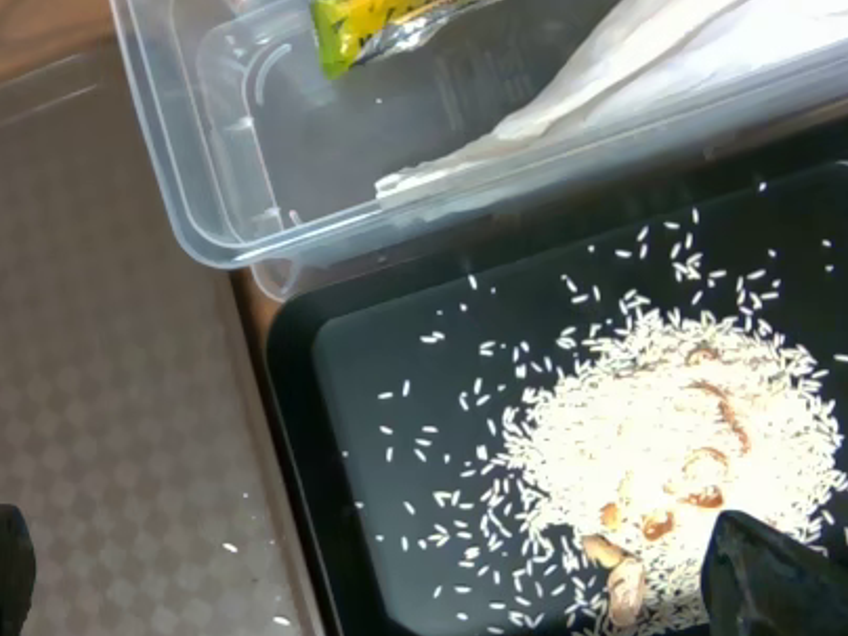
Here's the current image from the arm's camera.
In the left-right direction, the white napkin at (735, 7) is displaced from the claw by 15.2 centimetres to the right.
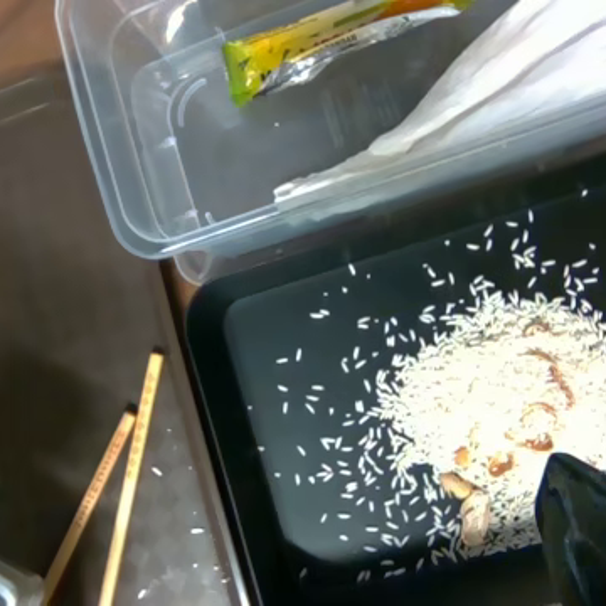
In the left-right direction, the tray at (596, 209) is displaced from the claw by 17.3 centimetres to the right.
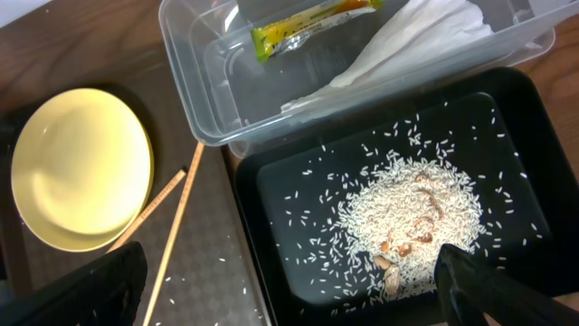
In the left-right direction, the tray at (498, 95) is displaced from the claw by 19.7 centimetres to the right.
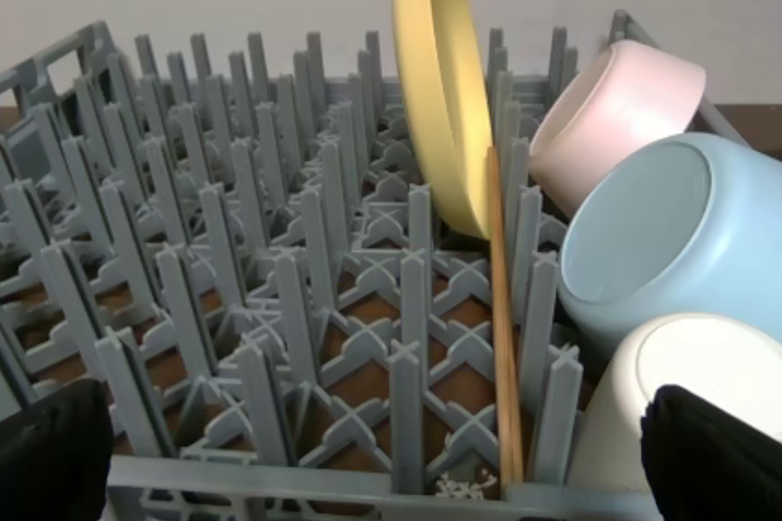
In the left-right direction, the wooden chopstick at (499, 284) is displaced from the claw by 6.0 centimetres to the right.
